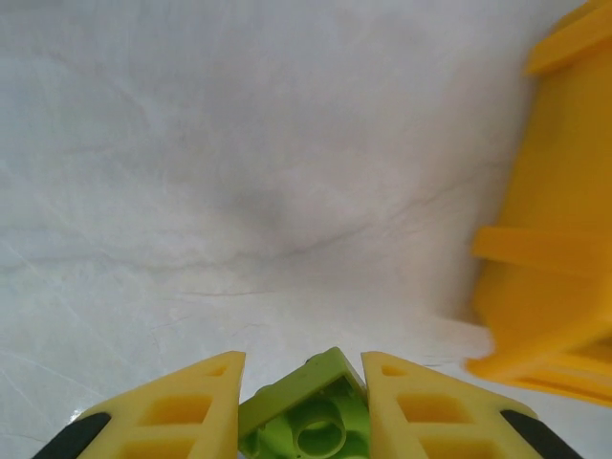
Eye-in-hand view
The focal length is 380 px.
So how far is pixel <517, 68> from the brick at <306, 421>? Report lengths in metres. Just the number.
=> 0.189
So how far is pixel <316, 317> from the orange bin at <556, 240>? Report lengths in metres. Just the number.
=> 0.100
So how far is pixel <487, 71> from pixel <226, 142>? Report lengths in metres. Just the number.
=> 0.130
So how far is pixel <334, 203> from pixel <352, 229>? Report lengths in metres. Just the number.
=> 0.015
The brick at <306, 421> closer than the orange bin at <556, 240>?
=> yes
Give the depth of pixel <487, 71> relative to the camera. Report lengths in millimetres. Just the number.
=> 180
